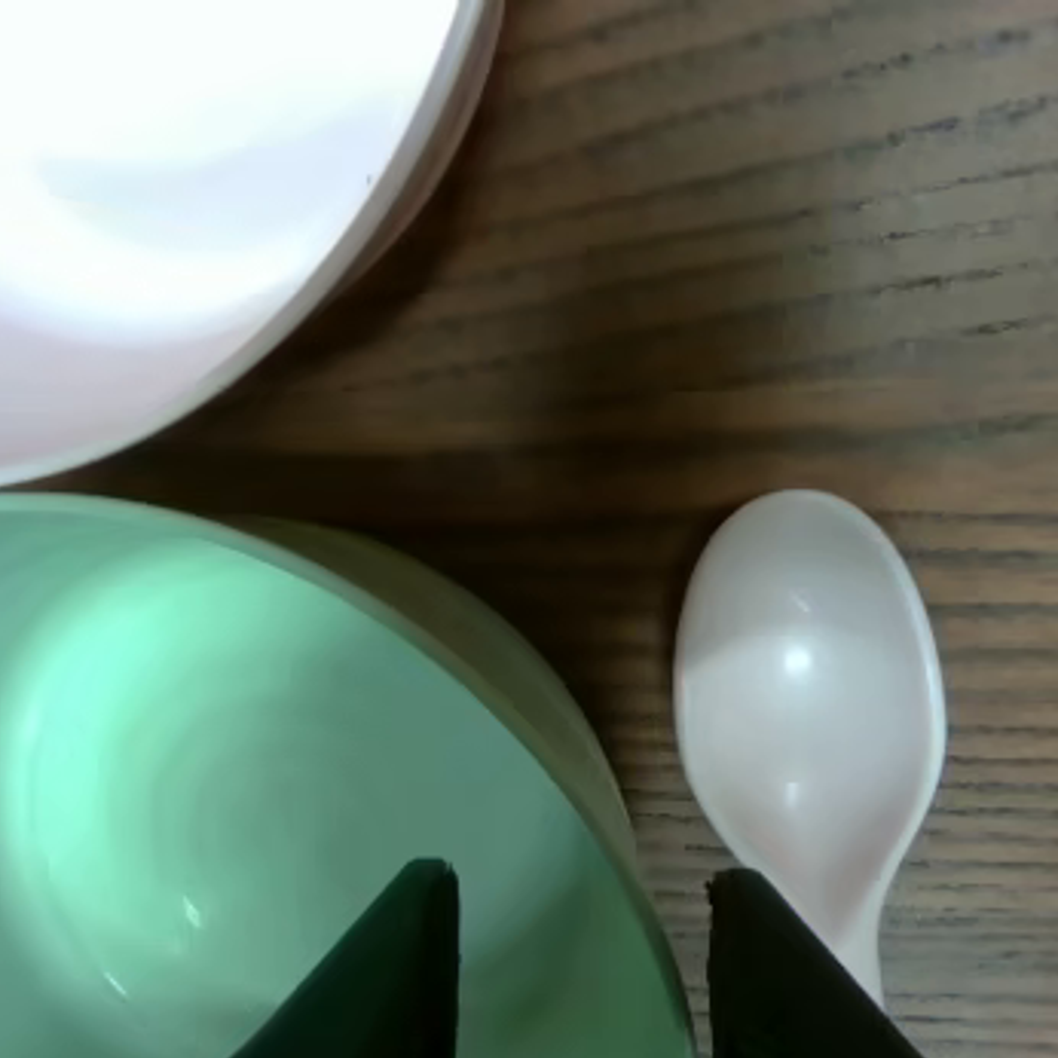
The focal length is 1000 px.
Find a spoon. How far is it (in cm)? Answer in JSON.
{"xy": [808, 658], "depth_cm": 12.5}
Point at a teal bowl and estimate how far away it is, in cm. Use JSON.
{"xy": [53, 750], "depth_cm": 14.2}
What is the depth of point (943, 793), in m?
0.13
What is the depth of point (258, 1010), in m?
0.15
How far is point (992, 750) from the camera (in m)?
0.13
